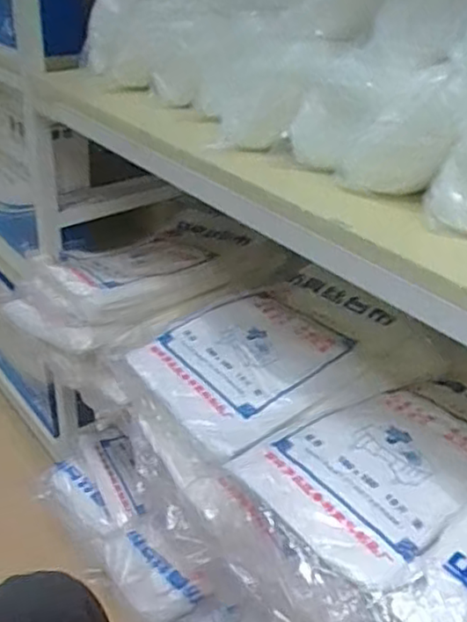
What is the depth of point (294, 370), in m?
0.800
